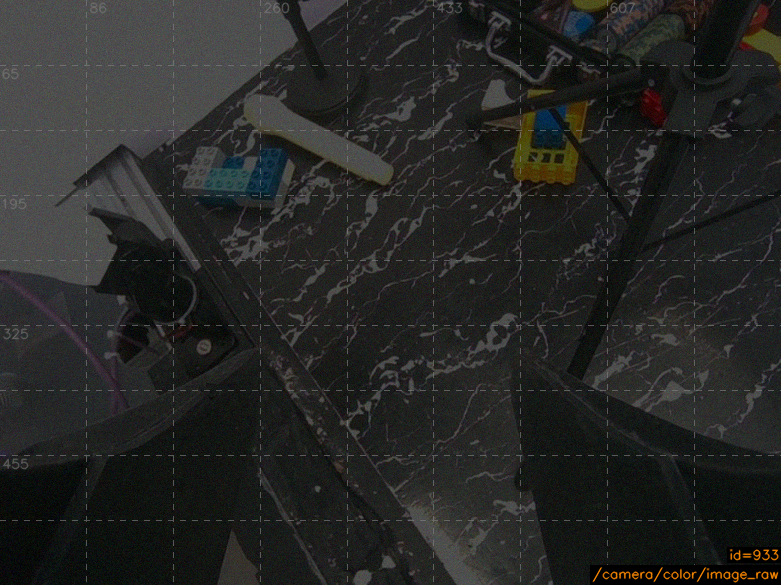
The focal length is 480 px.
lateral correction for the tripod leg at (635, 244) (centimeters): right: 15.7
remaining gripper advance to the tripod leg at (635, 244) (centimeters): 14.1
